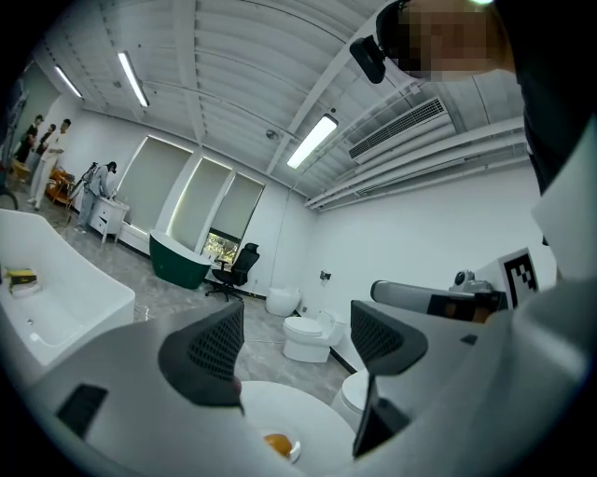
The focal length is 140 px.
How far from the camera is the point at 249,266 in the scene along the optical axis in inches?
97.02

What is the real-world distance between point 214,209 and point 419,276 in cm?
353.0

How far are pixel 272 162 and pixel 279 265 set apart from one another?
7.147ft

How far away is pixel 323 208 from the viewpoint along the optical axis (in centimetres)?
341.5

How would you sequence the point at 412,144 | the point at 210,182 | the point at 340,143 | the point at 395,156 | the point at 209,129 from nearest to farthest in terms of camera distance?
the point at 412,144
the point at 395,156
the point at 340,143
the point at 209,129
the point at 210,182

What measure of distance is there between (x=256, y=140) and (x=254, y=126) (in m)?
0.33

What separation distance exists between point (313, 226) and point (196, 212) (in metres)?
2.73

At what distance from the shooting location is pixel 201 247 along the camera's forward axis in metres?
2.56

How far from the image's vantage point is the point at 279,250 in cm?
317.8

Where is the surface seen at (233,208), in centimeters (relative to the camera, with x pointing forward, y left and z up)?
(290.9, 142.5, 59.1)

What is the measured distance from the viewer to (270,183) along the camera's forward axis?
10.462 ft

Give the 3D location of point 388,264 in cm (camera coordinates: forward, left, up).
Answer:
(153.0, -109.8, -35.7)

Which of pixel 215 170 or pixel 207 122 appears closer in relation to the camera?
pixel 207 122

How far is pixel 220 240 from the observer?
2.82 meters

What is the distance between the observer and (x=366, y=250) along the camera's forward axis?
191.0cm

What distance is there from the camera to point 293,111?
147.3 cm

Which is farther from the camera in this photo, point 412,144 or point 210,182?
point 210,182
